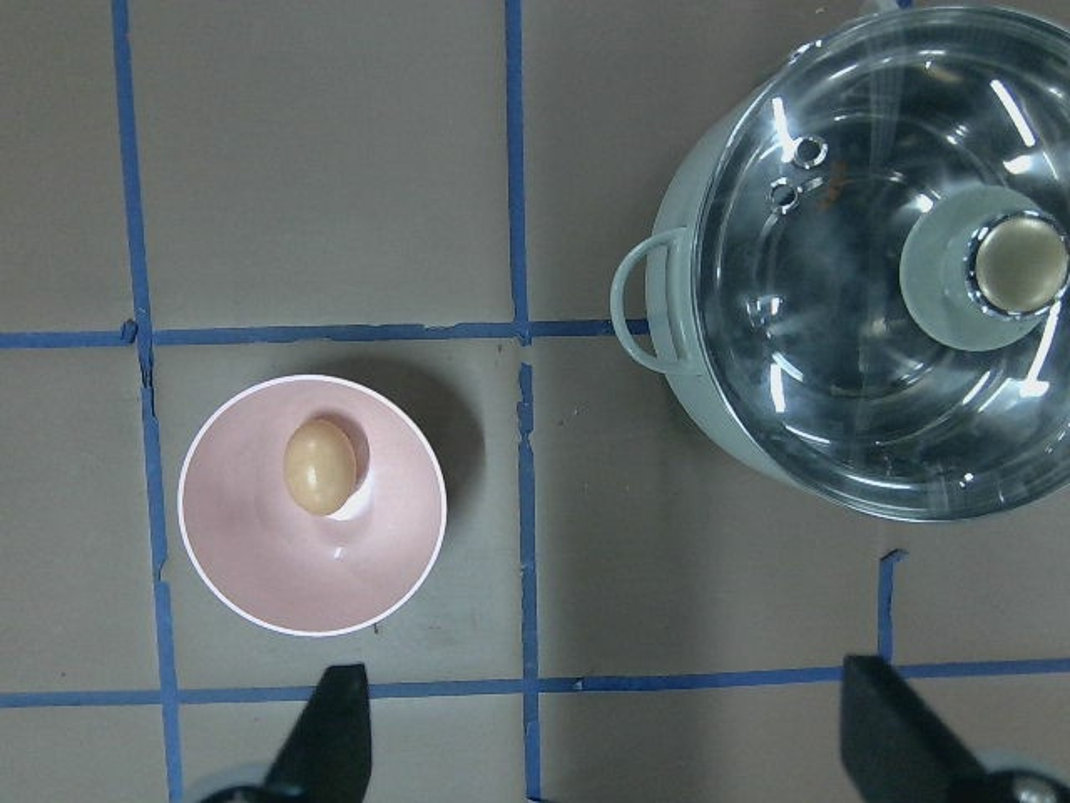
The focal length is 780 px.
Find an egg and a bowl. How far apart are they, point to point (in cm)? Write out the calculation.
Egg: at (318, 467), depth ≈ 46.0 cm
Bowl: at (335, 577), depth ≈ 47.4 cm
Offset across the image ≈ 6.9 cm
Depth offset = 47.4 - 46.0 = 1.4 cm
Straight-line distance = √(offset across the image² + depth offset²) = √(6.9² + 1.4²) = 7.0 cm
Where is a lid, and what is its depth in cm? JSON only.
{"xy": [836, 337], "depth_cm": 45.6}
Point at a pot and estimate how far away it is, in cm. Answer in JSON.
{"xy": [667, 270], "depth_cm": 37.6}
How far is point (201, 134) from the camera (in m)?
0.47
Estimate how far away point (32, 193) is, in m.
0.47
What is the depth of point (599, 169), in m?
0.48
